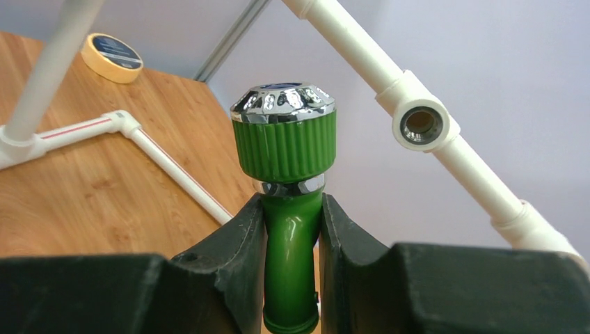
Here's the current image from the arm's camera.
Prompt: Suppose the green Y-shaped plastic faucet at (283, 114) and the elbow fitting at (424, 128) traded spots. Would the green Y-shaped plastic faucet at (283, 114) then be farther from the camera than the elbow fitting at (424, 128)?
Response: Yes.

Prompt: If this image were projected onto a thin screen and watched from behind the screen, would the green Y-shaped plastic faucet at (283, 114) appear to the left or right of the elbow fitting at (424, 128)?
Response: Right.

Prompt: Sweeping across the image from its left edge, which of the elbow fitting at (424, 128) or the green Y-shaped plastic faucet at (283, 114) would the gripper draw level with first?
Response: The green Y-shaped plastic faucet.

